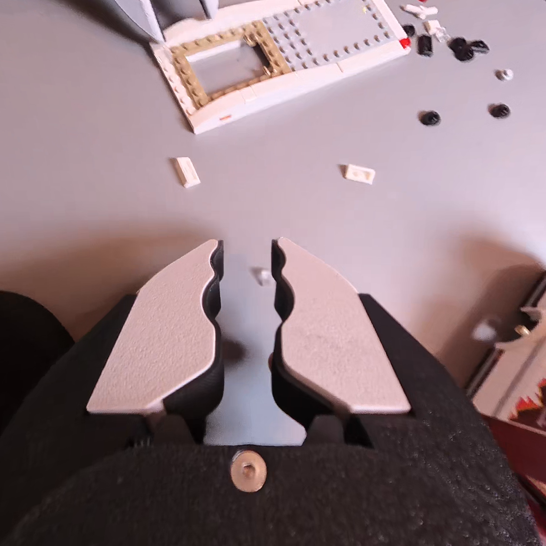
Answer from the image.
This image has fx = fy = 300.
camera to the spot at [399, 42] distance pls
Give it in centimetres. 20.7 centimetres
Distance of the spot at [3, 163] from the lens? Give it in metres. 0.149 metres
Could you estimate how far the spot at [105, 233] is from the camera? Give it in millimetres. 154 millimetres
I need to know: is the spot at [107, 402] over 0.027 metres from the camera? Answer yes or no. Yes
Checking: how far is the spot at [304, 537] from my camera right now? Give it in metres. 0.045 metres
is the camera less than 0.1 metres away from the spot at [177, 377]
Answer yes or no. Yes
